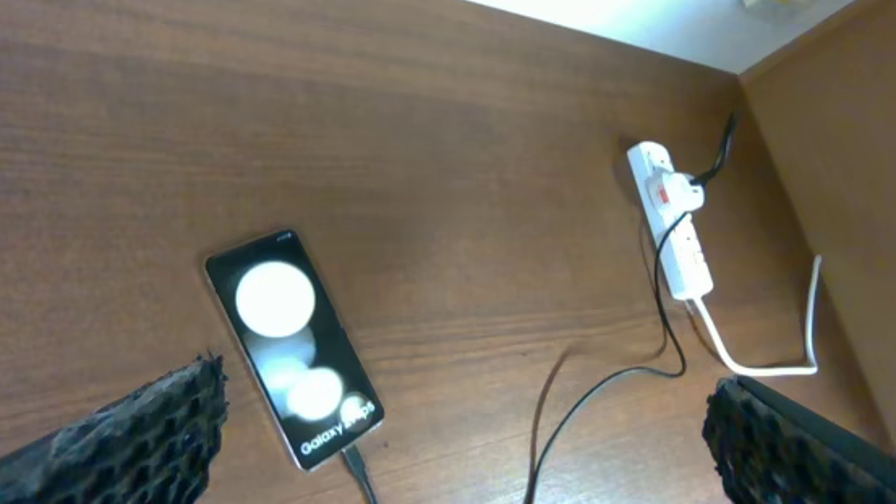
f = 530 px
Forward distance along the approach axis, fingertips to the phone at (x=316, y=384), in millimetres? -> About 215 mm along the axis.
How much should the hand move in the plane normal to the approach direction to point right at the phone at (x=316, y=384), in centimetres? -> Move 11.6 cm to the left and 20.6 cm down.
